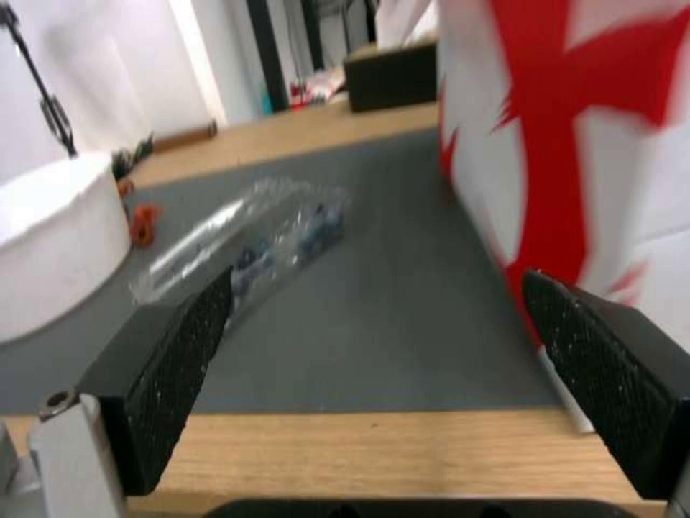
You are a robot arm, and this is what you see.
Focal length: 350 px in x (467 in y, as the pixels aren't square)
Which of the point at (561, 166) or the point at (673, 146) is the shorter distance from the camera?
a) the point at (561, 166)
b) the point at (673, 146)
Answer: b)
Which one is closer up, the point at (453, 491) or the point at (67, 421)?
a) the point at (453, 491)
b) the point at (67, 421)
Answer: b)
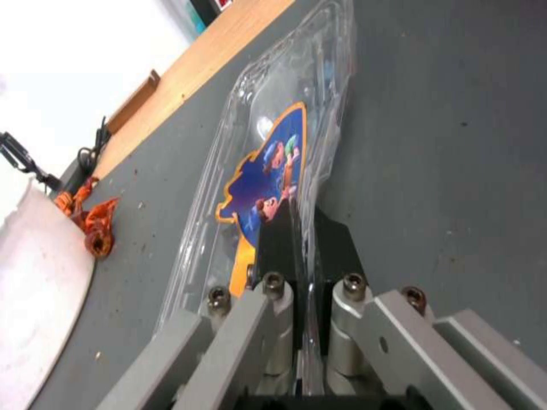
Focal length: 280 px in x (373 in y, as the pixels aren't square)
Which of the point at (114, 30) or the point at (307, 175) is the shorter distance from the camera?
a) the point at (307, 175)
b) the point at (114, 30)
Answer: a)
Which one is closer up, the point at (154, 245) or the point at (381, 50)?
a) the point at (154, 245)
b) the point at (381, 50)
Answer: b)
